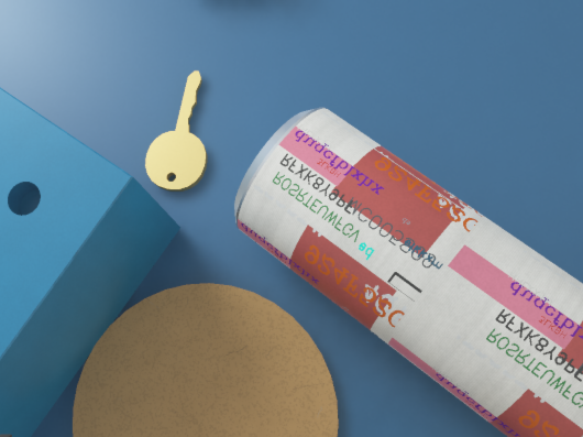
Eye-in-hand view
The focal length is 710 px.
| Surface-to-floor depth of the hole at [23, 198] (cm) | 1 |
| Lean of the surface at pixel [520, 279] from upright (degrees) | 66 |
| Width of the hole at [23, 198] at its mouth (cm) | 1 |
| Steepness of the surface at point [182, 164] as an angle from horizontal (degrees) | 0 |
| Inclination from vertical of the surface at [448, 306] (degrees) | 70 |
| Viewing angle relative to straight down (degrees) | 16 |
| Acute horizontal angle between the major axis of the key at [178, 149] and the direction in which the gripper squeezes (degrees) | 88 |
